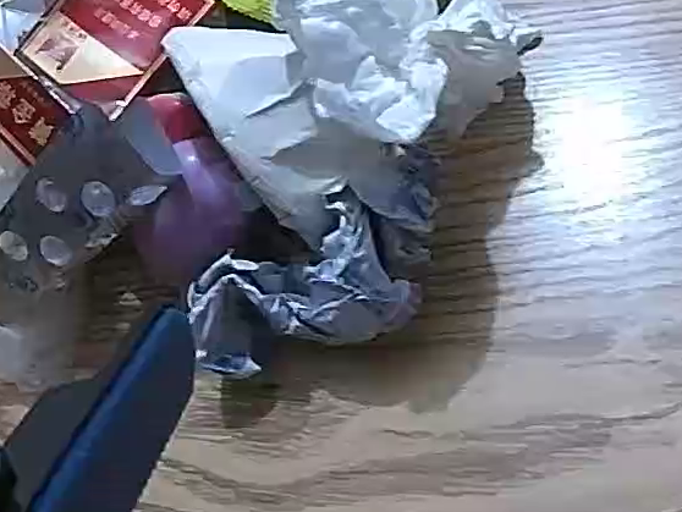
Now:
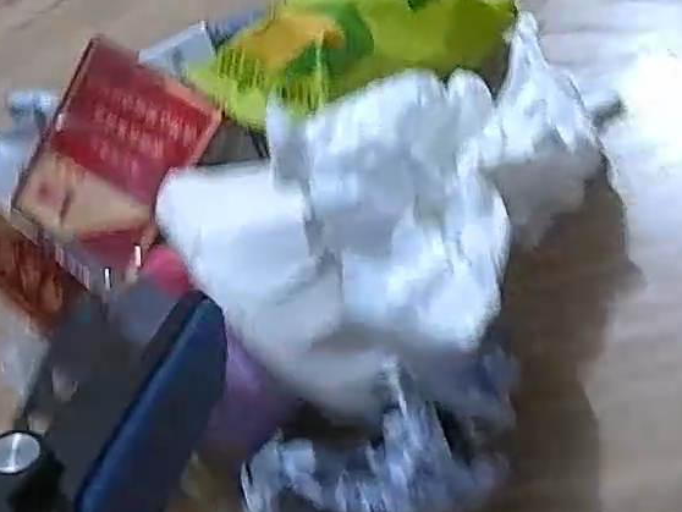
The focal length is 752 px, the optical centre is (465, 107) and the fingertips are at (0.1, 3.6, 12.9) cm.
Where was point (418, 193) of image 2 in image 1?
[380, 49]
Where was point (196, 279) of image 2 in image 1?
[187, 106]
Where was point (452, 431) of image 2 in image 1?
[382, 248]
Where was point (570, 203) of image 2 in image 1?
[491, 99]
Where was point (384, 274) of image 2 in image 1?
[348, 93]
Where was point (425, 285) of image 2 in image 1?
[381, 101]
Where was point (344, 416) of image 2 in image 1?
[293, 220]
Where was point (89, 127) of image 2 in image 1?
out of view
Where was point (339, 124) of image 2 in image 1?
out of view
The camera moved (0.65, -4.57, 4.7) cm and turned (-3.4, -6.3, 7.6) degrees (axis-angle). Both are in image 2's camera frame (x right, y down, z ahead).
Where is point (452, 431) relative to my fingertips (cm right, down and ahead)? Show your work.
Match in image 1: (382, 248)
Lens distortion: too large to triangulate
Depth ≈ 15.8 cm
Right of the camera ≈ -0.3 cm
Down from the camera ≈ 7.3 cm
Offset = (right, down, depth) - fingertips = (-0.3, 7.3, 15.8) - (0.1, 3.6, 12.9) = (-0.4, 3.7, 2.9) cm
If I closed now, would that point be between the fingertips? no
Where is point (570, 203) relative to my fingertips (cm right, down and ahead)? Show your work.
Match in image 1: (491, 99)
Lens distortion: small
Corrected for the turn = (491, 99) rotated by (3.4, 6.3, -7.6) degrees = (570, 45)
Shift in y = 45 - 203 = -158 px
Pixels from centre = 45 - 107 = -62 px
Depth = (focal length × move down - pixels from centre × move ahead) / shift = (752 × (-4.57) - (-62) × 4.7) / (-158) = (-3436.64 - (-291.4)) / (-158) = -3145.24 / (-158) = 19.9 cm
Right of the camera = (x - centre x) × depth / focal length = (570 - 465) × 19.9 / 752 = 2.8 cm
Down from the camera = (y - centre y) × depth / focal length = (203 - 107) × 19.9 / 752 = 2.5 cm
Offset = (right, down, depth) - fingertips = (2.8, 2.5, 19.9) - (0.1, 3.6, 12.9) = (2.7, -1.1, 7.0) cm
If I closed now, would that point be between the fingertips? no
